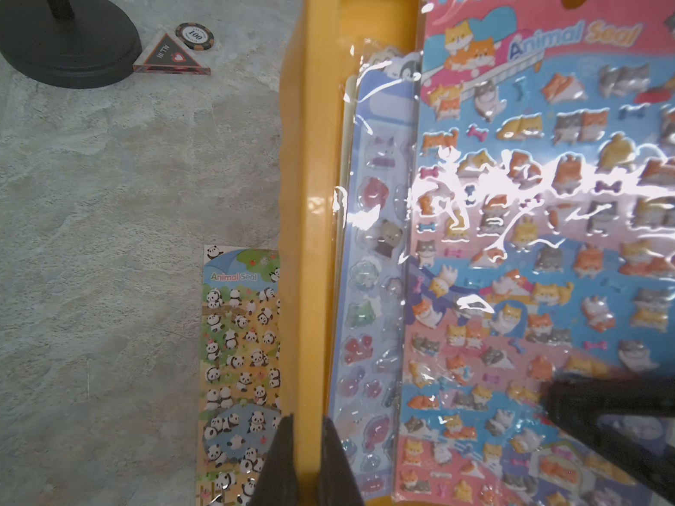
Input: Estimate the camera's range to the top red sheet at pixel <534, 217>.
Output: about 0.123 m
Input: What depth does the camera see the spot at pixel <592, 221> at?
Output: about 0.120 m
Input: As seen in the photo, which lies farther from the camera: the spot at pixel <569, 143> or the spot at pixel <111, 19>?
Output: the spot at pixel <111, 19>
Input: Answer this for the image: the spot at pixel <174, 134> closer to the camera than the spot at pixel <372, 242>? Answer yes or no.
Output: no
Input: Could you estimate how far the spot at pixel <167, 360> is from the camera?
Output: about 0.174 m
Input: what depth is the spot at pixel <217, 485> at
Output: about 0.157 m
